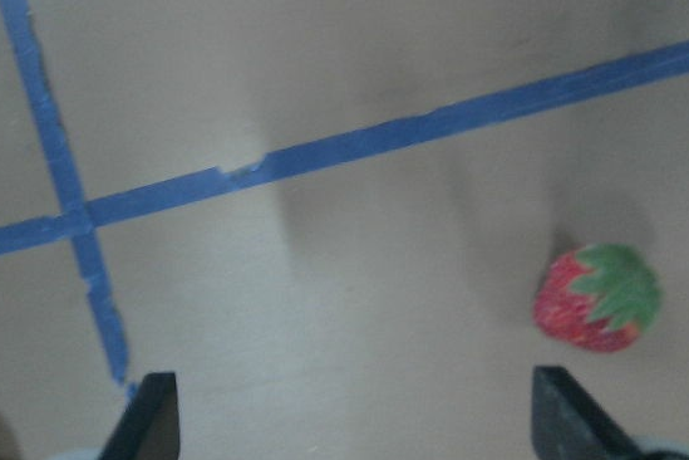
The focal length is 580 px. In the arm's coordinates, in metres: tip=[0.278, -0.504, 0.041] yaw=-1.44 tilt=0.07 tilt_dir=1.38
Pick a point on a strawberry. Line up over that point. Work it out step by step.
Strawberry: at (599, 297)
Where the gripper would land: (351, 324)
Gap right in the picture: about 0.073 m
Gap up in the picture: about 0.020 m
Picture right, in the arm's axes = (cos(yaw), sin(yaw)) = (cos(-1.44), sin(-1.44)) = (0.130, -0.991)
Picture up, in the arm's axes = (-sin(yaw), cos(yaw)) = (0.991, 0.130)
Move = gap right * picture right + gap up * picture up = 0.073 * (0.130, -0.991) + 0.020 * (0.991, 0.130) = (0.029, -0.070) m
Target = tip + move = (0.278, -0.504) + (0.029, -0.070) = (0.307, -0.574) m
Length of the move = sqrt(0.029^2 + (-0.070)^2) = 0.076 m
Already lined up (within 0.02 m)? 0.076 >= 0.02, so no
